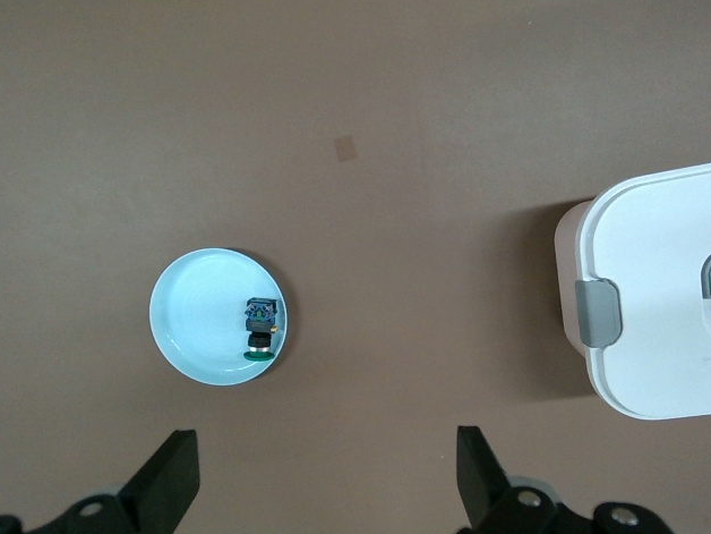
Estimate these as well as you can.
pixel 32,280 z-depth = 60.6 cm
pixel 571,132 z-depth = 53.6 cm
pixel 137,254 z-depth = 59.2 cm
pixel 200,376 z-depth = 59.4 cm
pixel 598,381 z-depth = 41.7 cm
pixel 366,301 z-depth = 58.0 cm
